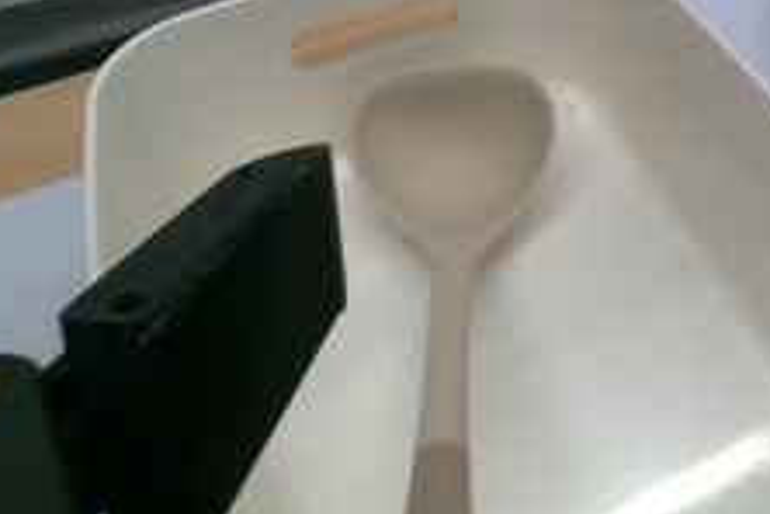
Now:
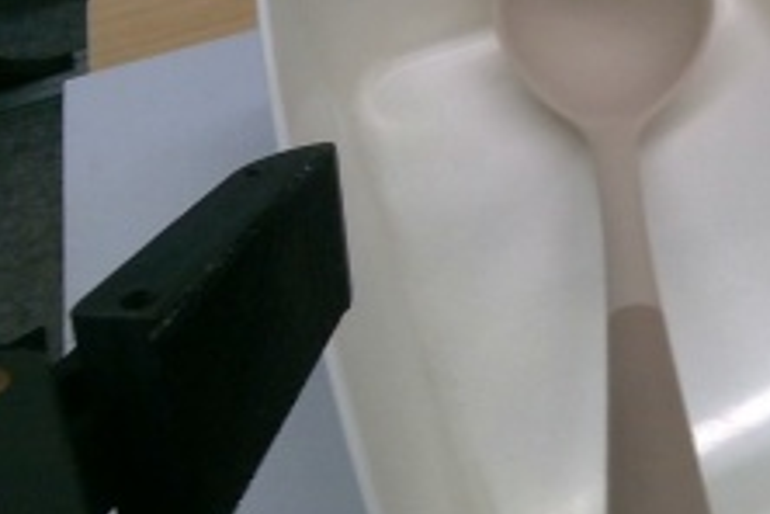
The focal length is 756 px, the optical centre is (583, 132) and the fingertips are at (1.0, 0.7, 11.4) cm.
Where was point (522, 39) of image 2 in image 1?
[372, 164]
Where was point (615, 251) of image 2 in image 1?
[432, 384]
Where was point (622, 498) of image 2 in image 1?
out of view
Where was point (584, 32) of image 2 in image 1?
[435, 154]
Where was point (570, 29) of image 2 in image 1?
[419, 152]
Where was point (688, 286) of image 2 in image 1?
[530, 399]
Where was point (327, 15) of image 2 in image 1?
[177, 153]
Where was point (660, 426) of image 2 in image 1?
out of view
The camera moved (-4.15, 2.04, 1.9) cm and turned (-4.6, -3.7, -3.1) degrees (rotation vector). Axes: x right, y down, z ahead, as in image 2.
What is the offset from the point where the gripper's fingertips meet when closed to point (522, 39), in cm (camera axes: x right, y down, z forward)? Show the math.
Same point in image 1: (372, 164)
Lens distortion: small
Corrected for the turn = (372, 164) rotated by (4.6, 3.7, 3.1) degrees = (424, 93)
Shift in x = 424 - 522 = -98 px
Pixels from centre = 424 - 583 = -159 px
Depth = (focal length * move right - pixels from centre * move ahead) / shift = (756 * (-4.15) - (-159) * 1.9) / (-98) = (-3137.4 - (-302.1)) / (-98) = -2835.3 / (-98) = 28.9 cm
Right of the camera = (x - centre x) * depth / focal length = (522 - 583) * 28.9 / 756 = -2.3 cm
Down from the camera = (y - centre y) * depth / focal length = (39 - 132) * 28.9 / 756 = -3.6 cm
From the fingertips = (right, down, depth) - fingertips = (-2.3, -3.6, 28.9) - (1.0, 0.7, 11.4) = (-3.3, -4.3, 17.5) cm
Would closing now pinch that exact spot? no
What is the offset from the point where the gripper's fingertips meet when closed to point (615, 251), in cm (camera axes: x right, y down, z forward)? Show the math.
Same point in image 1: (432, 384)
Lens distortion: small
Corrected for the turn = (432, 384) rotated by (4.6, 3.7, 3.1) degrees = (474, 309)
Shift in x = 474 - 615 = -141 px
Pixels from centre = 474 - 583 = -109 px
Depth = (focal length * move right - pixels from centre * move ahead) / shift = (756 * (-4.15) - (-109) * 1.9) / (-141) = (-3137.4 - (-207.1)) / (-141) = -2930.3 / (-141) = 20.8 cm
Right of the camera = (x - centre x) * depth / focal length = (615 - 583) * 20.8 / 756 = 0.9 cm
Down from the camera = (y - centre y) * depth / focal length = (251 - 132) * 20.8 / 756 = 3.3 cm
From the fingertips = (right, down, depth) - fingertips = (0.9, 3.3, 20.8) - (1.0, 0.7, 11.4) = (-0.1, 2.6, 9.4) cm
Would closing now pinch that exact spot? no
